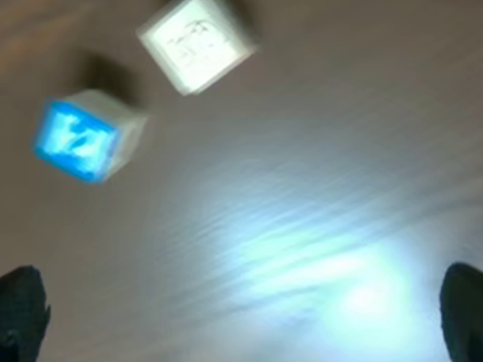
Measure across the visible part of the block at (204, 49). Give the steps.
True size ≈ 3.3 cm
Opposite edges: (171, 5), (222, 74)
Apparent size = sqrt((222 - 171)^2 + (74 - 5)^2) = 86 px
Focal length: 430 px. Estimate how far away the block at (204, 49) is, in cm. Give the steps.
Depth = focal length * true size / apparent size = 430 * 3.3 / 86 = 16.5 cm
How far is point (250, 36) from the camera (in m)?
0.194
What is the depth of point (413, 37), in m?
0.182
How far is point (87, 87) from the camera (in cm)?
21.3
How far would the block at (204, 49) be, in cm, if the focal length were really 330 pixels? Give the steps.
Depth = focal length * true size / apparent size = 330 * 3.3 / 86 = 12.7 cm
